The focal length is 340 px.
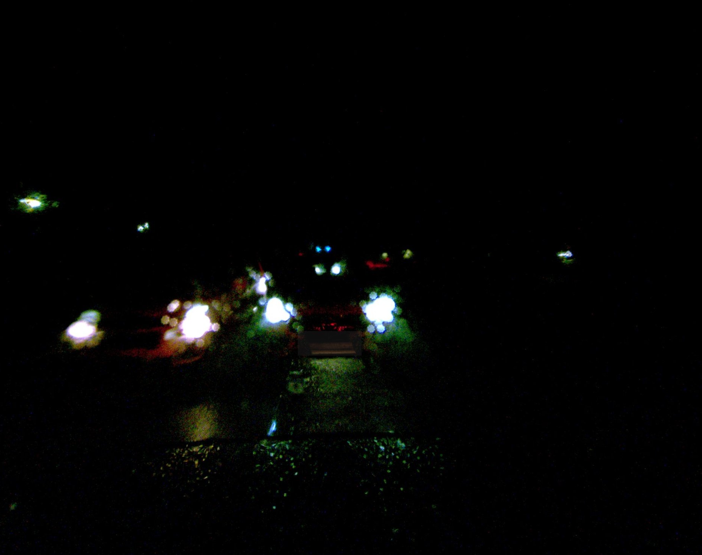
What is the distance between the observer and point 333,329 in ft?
15.1

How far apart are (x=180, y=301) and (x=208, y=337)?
60cm

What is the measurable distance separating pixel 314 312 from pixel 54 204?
6105cm

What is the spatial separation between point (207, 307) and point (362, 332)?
2197 millimetres

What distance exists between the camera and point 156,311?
4.46 meters

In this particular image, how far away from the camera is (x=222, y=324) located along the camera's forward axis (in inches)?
197

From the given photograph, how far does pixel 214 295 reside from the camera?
190 inches

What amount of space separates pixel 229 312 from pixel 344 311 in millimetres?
2024

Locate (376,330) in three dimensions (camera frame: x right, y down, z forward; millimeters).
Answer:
(341, 715, 4735)

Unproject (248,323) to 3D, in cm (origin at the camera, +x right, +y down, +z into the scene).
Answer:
(-187, 83, 621)

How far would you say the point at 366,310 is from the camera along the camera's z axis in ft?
16.0

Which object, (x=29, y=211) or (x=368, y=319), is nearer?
(x=368, y=319)

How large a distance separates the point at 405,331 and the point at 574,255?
278 feet

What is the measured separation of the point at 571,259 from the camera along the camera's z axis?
7825cm

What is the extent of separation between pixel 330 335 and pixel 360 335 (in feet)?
1.28

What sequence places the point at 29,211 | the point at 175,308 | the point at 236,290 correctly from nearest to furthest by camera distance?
the point at 175,308 < the point at 236,290 < the point at 29,211

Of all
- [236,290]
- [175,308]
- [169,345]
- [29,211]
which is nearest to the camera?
[169,345]

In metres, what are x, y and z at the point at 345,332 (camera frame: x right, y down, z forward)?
(-0.08, 0.72, 4.55)

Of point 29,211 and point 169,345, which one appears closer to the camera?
point 169,345

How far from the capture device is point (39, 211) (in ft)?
152

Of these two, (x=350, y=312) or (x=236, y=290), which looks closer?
(x=350, y=312)

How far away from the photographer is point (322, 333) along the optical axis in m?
4.43

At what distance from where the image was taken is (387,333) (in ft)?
16.1
